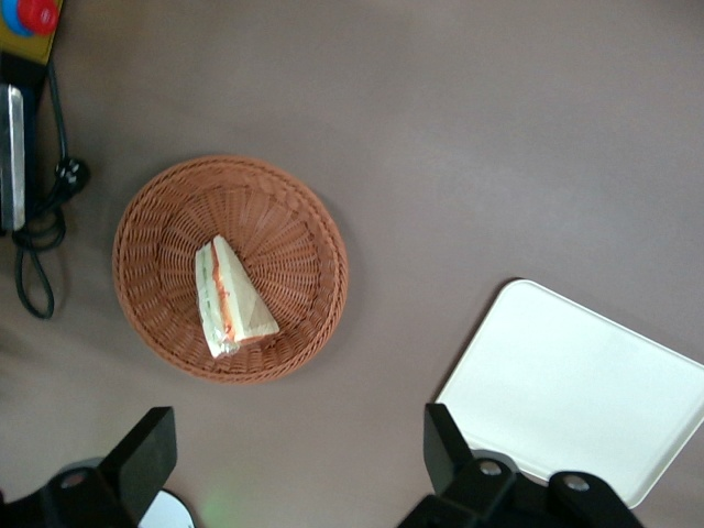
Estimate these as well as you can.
Operator: If a label said the basket at (284, 237) is shorter than the sandwich, would the label be inaccurate?
Robot: Yes
Operator: Set down on a tray, which would leave less free space on it, the basket at (284, 237) or the sandwich?
Robot: The basket
